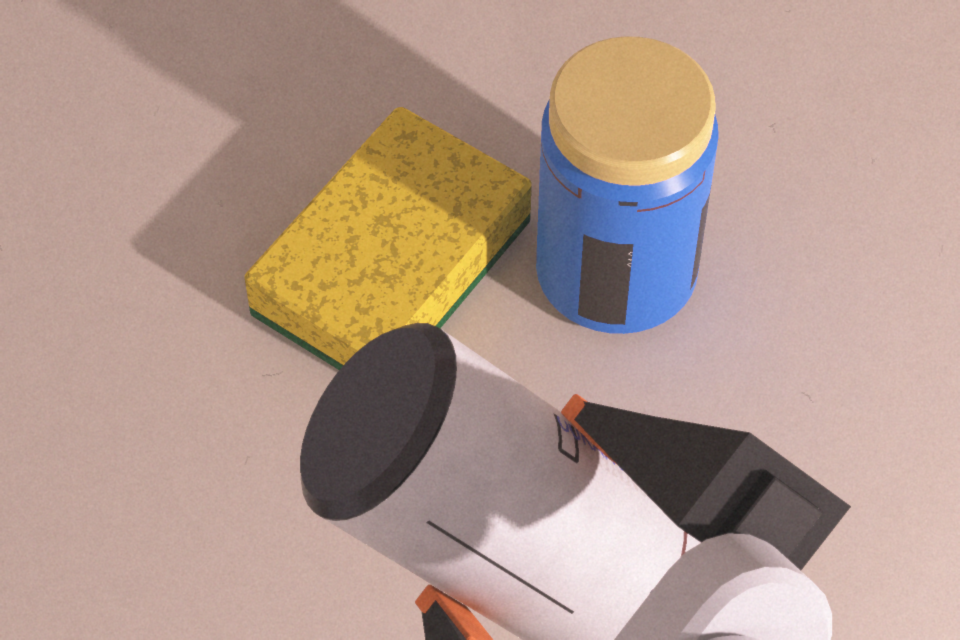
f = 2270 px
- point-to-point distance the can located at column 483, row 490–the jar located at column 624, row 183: 23.4 cm
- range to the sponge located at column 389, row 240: 94.4 cm
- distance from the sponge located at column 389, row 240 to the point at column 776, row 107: 19.6 cm
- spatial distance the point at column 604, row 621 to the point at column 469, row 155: 32.2 cm
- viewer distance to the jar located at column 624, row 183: 86.1 cm
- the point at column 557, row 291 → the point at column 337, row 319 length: 9.3 cm
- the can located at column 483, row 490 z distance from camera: 65.7 cm
